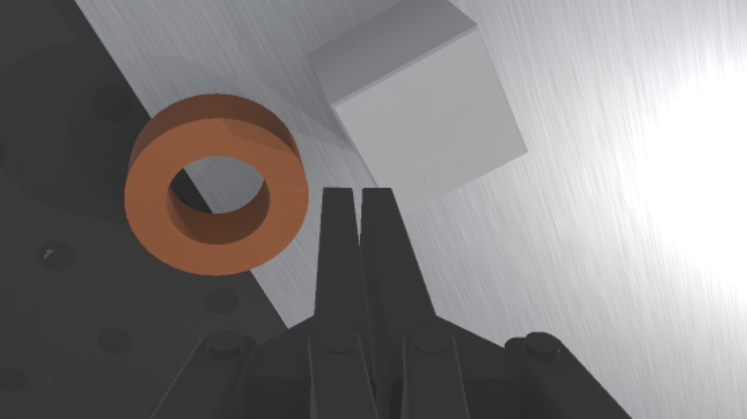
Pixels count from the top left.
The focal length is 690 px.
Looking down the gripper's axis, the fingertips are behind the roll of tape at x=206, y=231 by 7.0 cm.
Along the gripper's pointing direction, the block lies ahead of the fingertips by 4.4 cm.
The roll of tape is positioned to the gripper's left.
